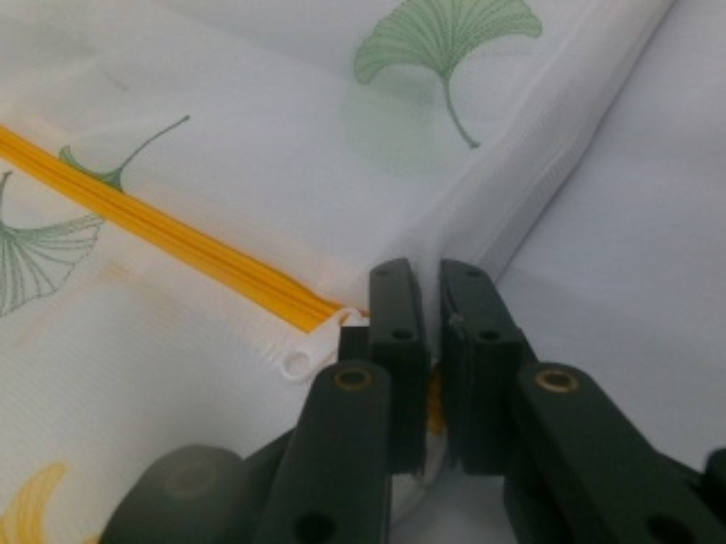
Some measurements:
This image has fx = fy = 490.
**Along the viewing direction, how far away is the point at (711, 227)?**
~11.5 centimeters

**the depth at the point at (66, 370)?**
~13.1 centimeters

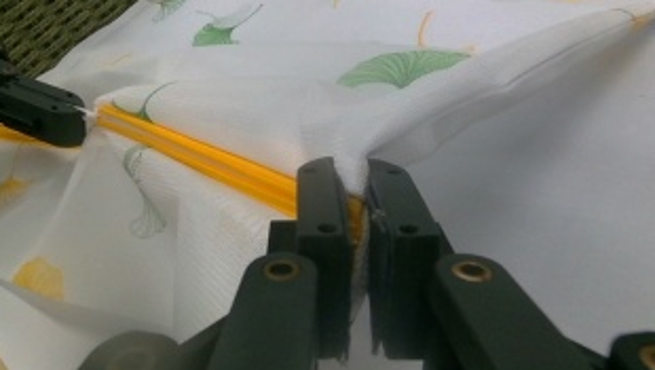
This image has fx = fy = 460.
**Along the viewing direction, how far away is the point at (535, 170)?**
~20.2 centimeters

**the depth at the point at (394, 278)?**
~8.1 centimeters

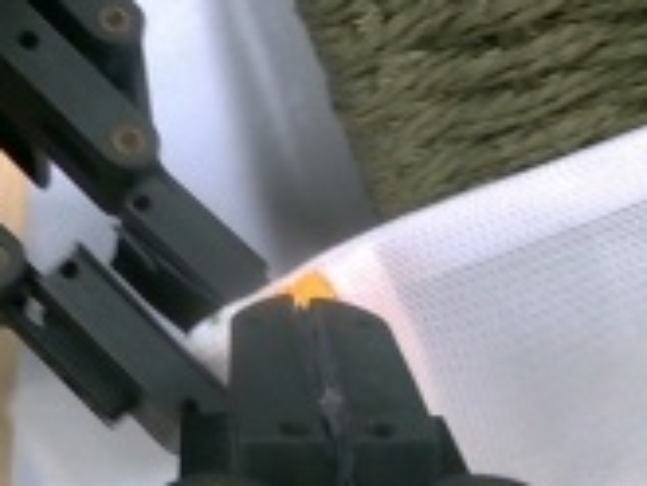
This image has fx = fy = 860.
**Along the viewing direction, how far away is the point at (558, 272)?**
~10.8 centimeters

**the depth at the point at (190, 389)?**
~11.9 centimeters

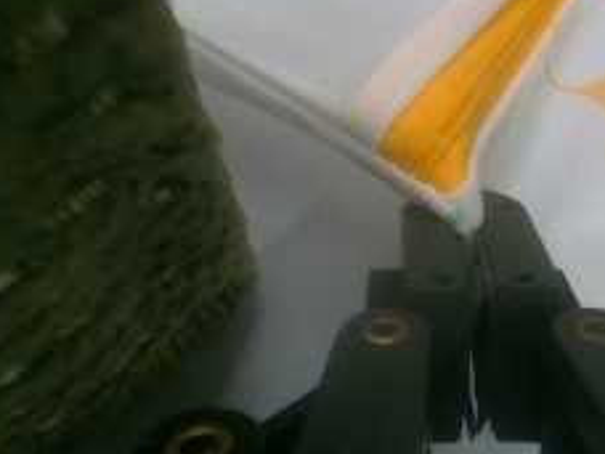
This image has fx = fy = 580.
**Along the viewing direction, how far away is the point at (184, 272)?**
~10.0 centimeters

**the depth at the point at (277, 269)?**
~13.7 centimeters

